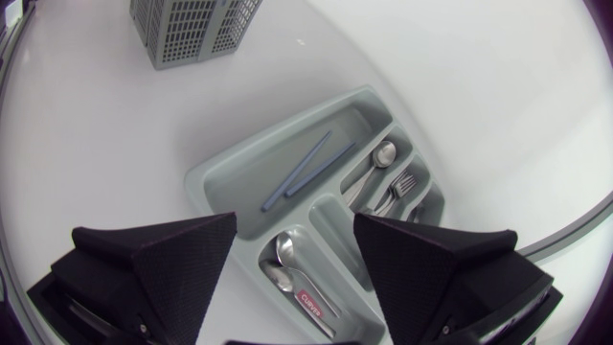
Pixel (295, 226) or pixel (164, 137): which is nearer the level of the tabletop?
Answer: pixel (164, 137)
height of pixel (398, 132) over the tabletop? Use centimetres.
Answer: 5.0 centimetres
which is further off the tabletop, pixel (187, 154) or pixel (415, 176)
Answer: pixel (415, 176)
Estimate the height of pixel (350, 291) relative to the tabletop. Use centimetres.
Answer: 3.4 centimetres
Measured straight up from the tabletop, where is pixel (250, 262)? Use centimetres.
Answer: 3.5 centimetres
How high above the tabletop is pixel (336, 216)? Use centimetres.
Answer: 3.1 centimetres
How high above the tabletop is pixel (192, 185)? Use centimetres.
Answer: 3.4 centimetres
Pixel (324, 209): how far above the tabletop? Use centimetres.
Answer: 2.6 centimetres
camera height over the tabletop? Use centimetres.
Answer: 21.5 centimetres
